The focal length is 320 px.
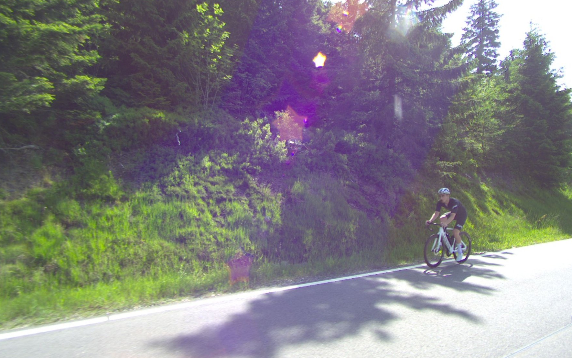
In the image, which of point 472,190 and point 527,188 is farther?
point 527,188

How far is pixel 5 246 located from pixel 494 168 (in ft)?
72.7

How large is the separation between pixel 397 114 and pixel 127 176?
33.2 feet

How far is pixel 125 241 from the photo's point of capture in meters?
6.22

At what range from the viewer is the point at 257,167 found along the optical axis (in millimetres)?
9756

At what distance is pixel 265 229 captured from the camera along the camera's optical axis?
7917mm

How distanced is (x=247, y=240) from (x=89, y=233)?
3213 millimetres

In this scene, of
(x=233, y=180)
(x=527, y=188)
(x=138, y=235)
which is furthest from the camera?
(x=527, y=188)

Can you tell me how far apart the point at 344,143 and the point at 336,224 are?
4941 mm

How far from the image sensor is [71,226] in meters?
6.13

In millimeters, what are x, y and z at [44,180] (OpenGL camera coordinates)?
(-5214, -23, -6737)

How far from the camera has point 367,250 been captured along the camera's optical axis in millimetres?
7779

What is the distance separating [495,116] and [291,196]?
60.5 feet

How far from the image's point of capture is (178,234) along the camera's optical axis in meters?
6.82

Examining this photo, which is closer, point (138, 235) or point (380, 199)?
point (138, 235)

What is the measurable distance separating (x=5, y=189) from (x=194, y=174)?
3902 mm

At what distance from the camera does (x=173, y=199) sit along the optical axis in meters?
7.52

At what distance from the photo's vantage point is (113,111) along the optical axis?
8836 mm

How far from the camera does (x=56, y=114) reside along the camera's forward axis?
7705mm

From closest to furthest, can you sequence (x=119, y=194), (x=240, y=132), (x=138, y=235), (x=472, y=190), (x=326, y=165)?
(x=138, y=235)
(x=119, y=194)
(x=240, y=132)
(x=326, y=165)
(x=472, y=190)

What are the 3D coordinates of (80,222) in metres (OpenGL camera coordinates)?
(-4.13, -0.85, -6.28)

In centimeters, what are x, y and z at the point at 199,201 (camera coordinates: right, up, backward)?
(-215, -55, -788)

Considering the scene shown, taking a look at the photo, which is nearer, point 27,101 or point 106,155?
point 27,101
